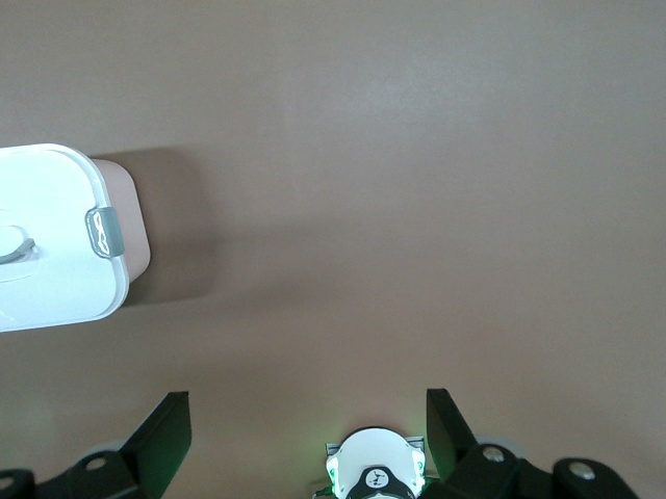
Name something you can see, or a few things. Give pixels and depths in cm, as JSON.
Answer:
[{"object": "box", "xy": [52, 239], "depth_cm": 51.4}]

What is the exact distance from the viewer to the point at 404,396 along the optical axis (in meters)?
0.742

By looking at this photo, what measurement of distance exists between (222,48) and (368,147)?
0.268 metres

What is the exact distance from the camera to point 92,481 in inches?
3.81

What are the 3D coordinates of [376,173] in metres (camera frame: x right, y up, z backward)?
(0.065, 0.126, -0.647)

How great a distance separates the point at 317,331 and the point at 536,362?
39.8 cm

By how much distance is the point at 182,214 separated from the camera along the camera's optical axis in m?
0.667

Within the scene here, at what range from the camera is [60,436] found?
0.774 m

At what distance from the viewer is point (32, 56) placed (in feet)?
2.005

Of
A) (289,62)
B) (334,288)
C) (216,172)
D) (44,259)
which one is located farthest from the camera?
(334,288)

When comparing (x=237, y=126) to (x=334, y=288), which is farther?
(x=334, y=288)

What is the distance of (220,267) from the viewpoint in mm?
688

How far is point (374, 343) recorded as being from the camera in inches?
28.25

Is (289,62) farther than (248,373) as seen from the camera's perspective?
No

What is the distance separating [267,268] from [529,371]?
0.505 m

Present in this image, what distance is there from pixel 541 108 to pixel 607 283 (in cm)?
31.9

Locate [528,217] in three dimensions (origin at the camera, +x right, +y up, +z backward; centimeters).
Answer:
(31.7, 5.5, -66.1)

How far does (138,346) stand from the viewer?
28.59 inches
